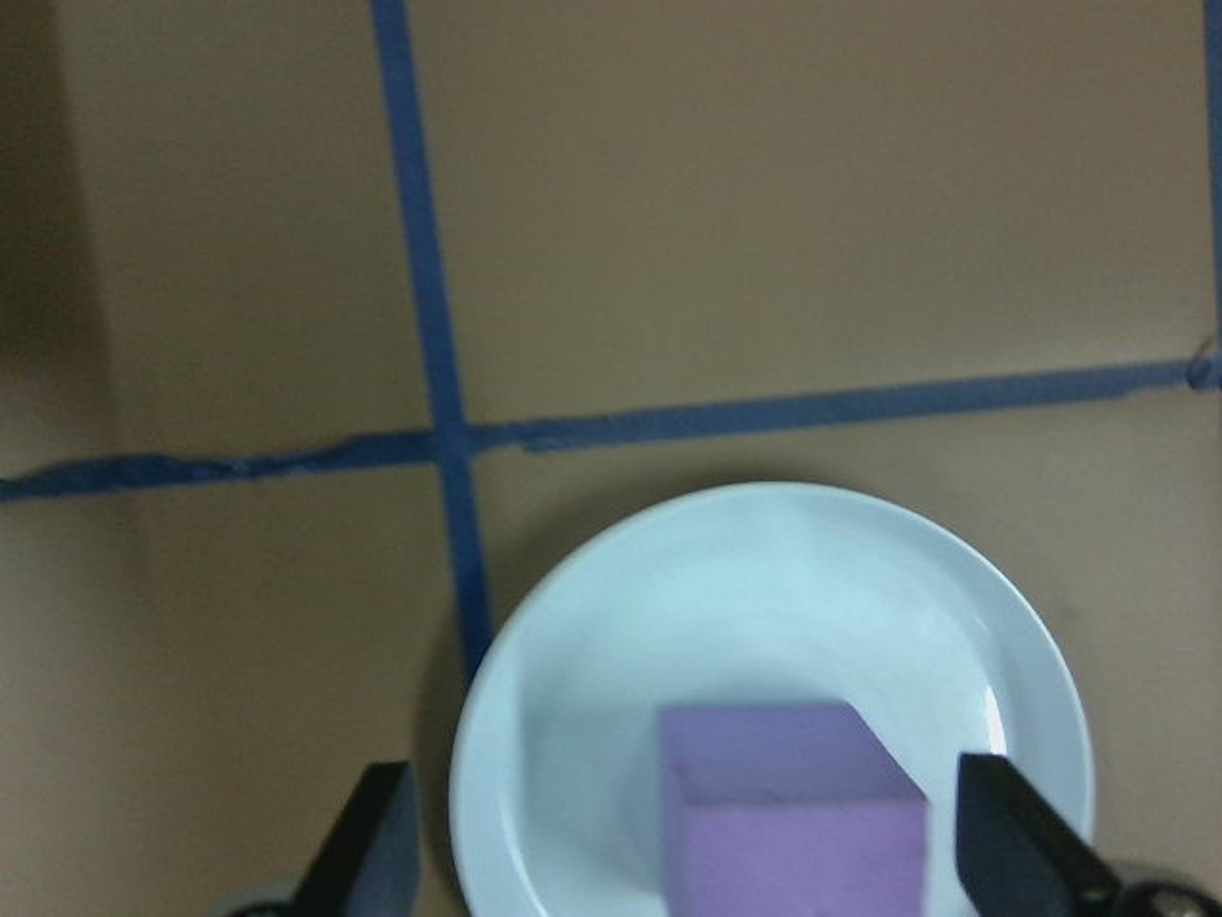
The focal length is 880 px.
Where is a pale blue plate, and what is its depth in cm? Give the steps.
Pixel: (764, 612)
Edge pixels: (468, 700), (1079, 700)
Span in the image = 1079 - 468 = 611 px
Physical span ≈ 18.7 cm
Distance = focal length * physical span / span in the image = 880 * 18.7 / 611 = 26.9 cm
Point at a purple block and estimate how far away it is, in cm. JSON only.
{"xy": [795, 824], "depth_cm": 21.3}
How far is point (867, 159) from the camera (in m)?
0.271
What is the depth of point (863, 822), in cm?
21.3
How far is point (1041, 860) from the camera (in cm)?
11.5
